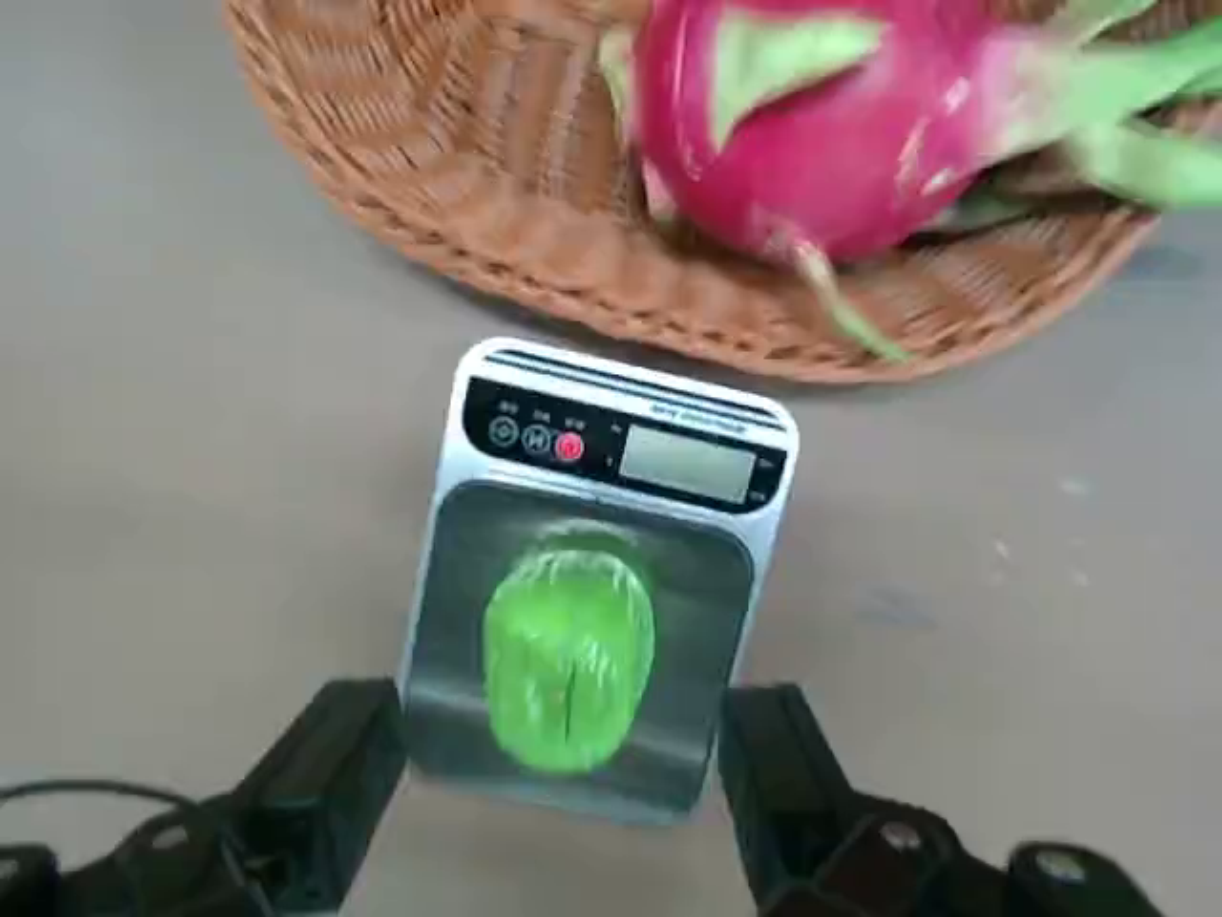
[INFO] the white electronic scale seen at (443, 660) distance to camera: 32.6 cm.
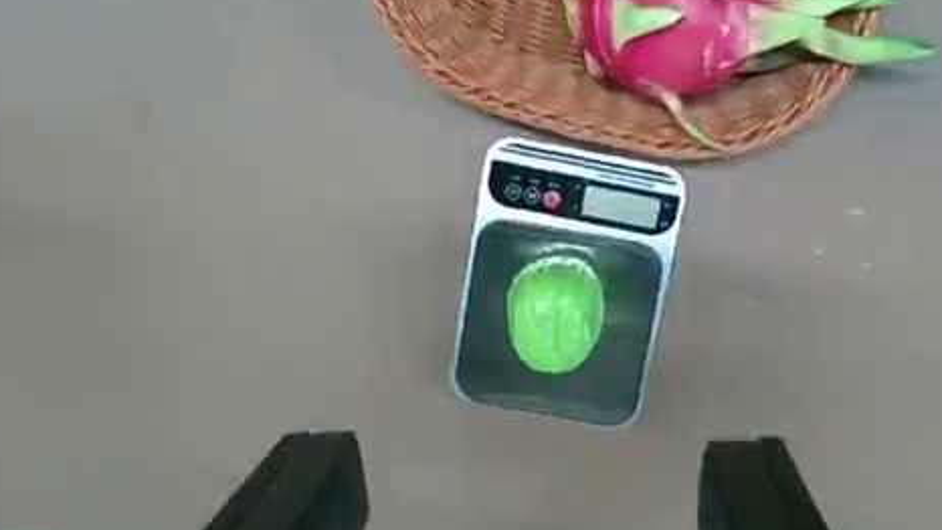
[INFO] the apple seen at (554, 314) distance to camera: 50.6 cm.
